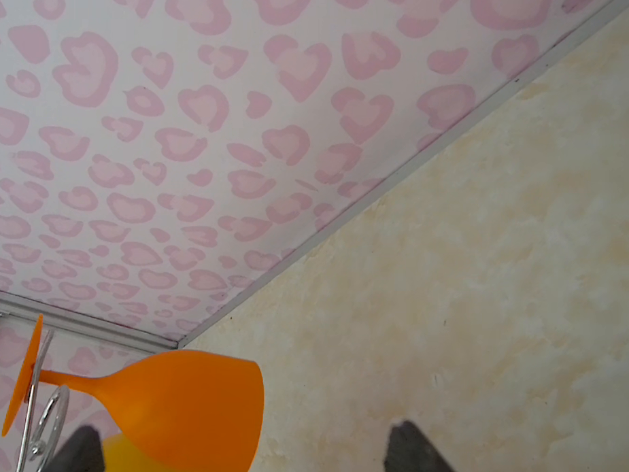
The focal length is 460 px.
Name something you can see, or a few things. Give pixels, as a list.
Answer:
- orange glass (183, 416)

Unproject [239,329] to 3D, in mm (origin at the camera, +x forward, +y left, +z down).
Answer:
(772, 132, 145)

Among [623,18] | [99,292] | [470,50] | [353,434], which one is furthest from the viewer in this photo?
[99,292]

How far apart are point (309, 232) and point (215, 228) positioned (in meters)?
0.143

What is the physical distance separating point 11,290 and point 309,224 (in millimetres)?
616

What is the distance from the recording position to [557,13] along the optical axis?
44.5cm

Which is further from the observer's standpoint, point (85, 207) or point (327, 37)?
point (85, 207)

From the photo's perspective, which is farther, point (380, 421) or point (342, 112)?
point (342, 112)

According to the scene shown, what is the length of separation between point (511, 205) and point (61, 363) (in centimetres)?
86.0

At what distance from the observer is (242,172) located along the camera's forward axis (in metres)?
0.597

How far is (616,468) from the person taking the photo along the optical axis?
331 millimetres

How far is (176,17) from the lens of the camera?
0.418 meters

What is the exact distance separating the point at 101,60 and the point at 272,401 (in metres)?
0.462

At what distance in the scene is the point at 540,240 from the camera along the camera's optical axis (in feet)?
1.340

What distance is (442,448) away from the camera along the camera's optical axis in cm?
42.7

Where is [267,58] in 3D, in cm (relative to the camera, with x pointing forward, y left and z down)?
(46.2, 5.1, -17.4)

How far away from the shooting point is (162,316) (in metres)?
0.928

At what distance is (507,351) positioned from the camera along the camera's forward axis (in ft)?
1.329
